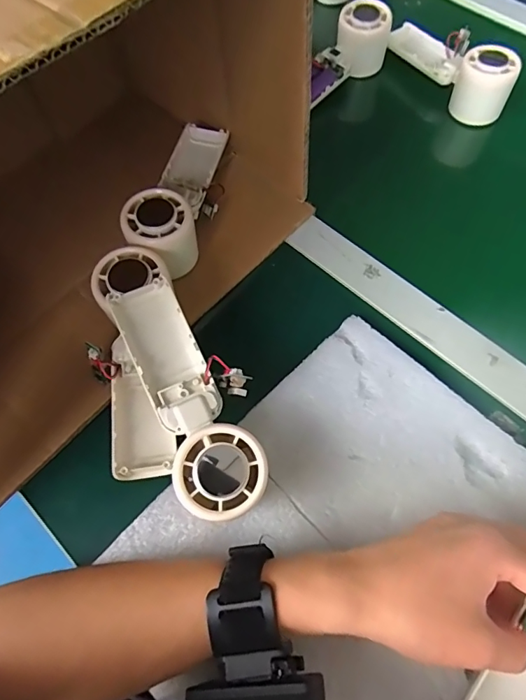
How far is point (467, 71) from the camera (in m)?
0.47
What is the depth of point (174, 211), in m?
0.38
